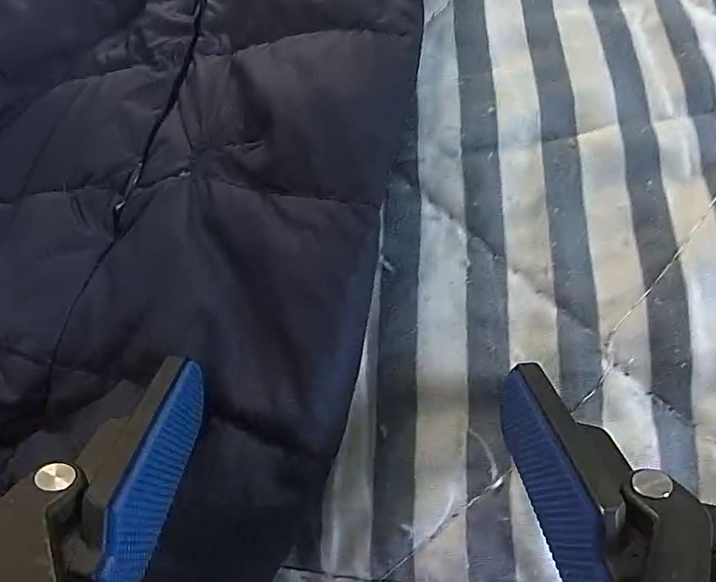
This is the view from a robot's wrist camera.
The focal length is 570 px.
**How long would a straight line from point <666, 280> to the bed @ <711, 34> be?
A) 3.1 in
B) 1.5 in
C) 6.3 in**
A) 3.1 in

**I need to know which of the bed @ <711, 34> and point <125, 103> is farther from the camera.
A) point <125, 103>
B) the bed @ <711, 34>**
A) point <125, 103>

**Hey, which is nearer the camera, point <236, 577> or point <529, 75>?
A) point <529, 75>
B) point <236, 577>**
B) point <236, 577>

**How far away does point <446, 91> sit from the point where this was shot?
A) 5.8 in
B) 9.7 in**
A) 5.8 in

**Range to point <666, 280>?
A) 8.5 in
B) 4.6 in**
B) 4.6 in

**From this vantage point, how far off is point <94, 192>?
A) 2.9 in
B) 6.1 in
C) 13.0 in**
B) 6.1 in

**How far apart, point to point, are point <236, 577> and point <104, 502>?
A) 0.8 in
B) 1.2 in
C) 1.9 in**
C) 1.9 in

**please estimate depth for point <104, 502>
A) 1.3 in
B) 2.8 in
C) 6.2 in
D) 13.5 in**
B) 2.8 in

